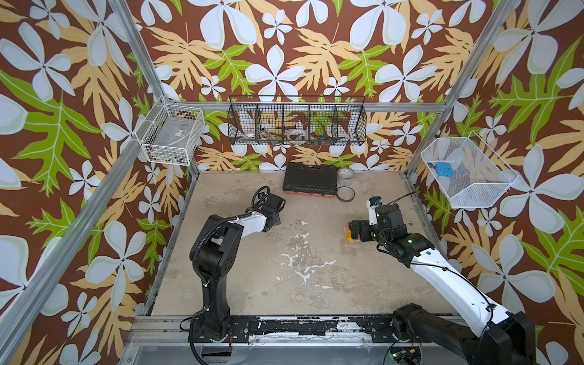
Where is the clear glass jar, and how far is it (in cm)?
(345, 176), 120.7 cm
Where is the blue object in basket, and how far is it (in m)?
(442, 168), 0.875 m
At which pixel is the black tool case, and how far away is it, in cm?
(321, 180), 113.7 cm
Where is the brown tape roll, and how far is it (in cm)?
(344, 194), 112.3 cm
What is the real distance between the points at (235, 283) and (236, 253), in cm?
37.5
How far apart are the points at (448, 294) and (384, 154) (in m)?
0.838
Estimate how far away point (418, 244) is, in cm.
56.0
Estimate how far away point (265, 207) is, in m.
0.815
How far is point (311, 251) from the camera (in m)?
0.943
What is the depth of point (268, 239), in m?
0.971
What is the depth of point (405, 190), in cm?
115.9
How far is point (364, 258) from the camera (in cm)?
92.5
